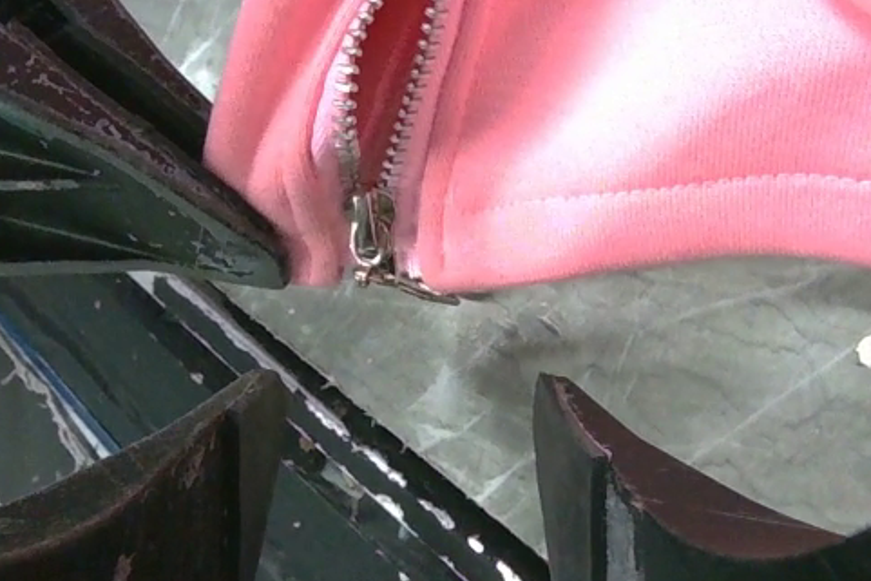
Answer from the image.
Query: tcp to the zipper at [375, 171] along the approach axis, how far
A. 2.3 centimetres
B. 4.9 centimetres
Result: A. 2.3 centimetres
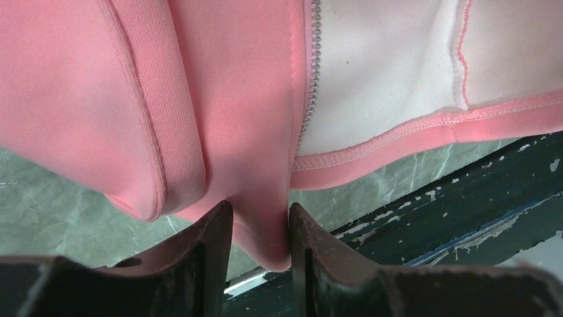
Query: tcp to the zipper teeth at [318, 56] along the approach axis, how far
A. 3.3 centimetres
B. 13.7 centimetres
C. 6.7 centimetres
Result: A. 3.3 centimetres
